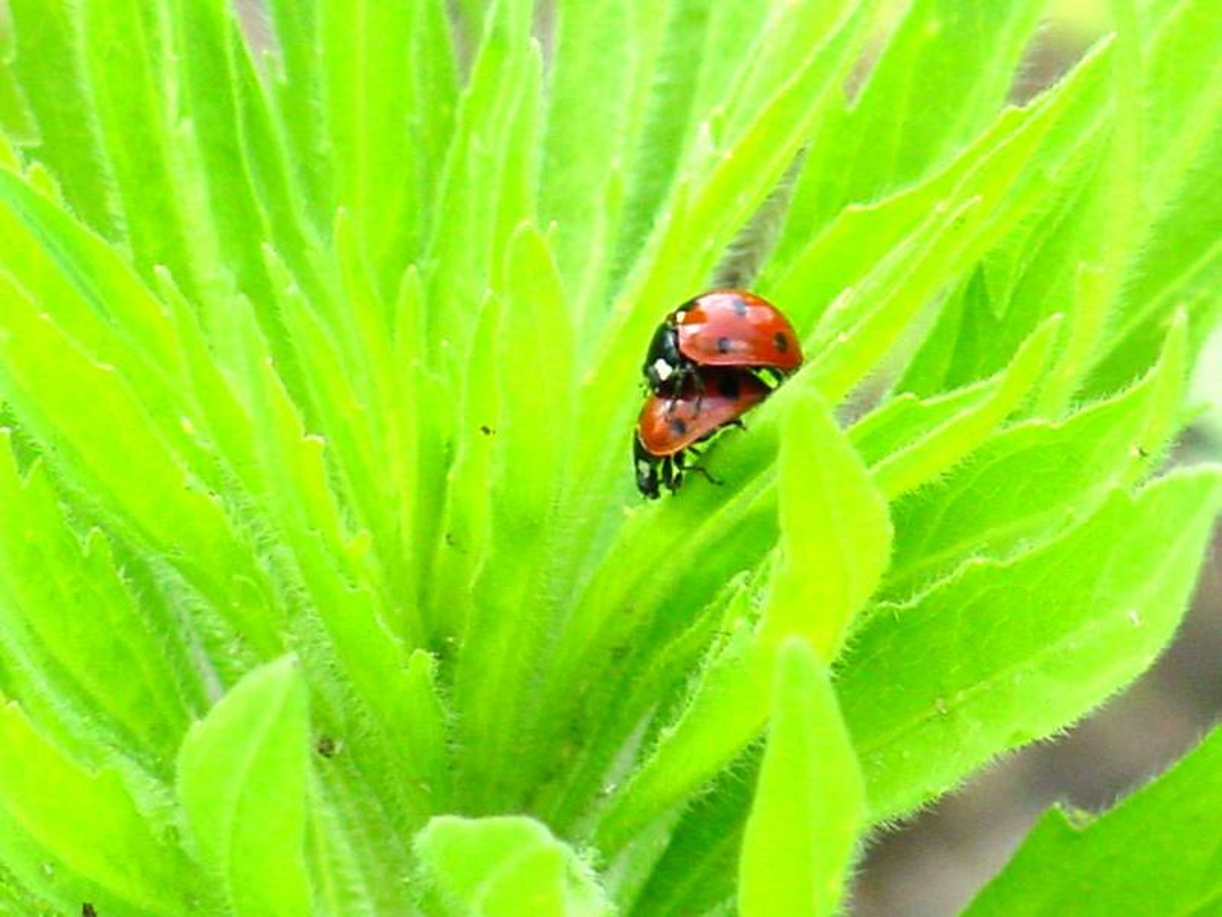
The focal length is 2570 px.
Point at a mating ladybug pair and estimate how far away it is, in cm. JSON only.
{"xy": [706, 378], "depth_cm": 12.5}
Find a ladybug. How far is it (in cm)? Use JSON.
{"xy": [720, 340], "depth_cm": 12.4}
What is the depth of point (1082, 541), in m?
0.113
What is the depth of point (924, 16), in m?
0.142
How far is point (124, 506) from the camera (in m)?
0.117
